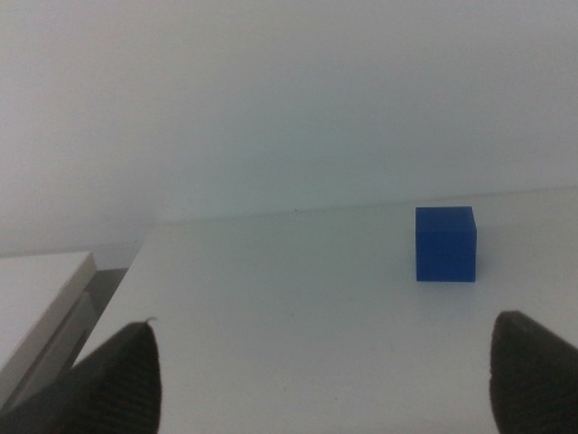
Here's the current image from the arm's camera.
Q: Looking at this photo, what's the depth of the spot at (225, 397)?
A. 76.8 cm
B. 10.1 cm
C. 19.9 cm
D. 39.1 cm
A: D
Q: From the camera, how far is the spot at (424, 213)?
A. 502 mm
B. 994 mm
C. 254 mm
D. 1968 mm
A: A
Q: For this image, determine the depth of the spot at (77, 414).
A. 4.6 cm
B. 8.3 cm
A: B
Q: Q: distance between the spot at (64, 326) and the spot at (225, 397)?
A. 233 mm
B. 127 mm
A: A
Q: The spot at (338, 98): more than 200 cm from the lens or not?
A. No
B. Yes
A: A
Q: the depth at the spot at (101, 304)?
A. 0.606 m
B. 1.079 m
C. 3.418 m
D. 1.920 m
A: A
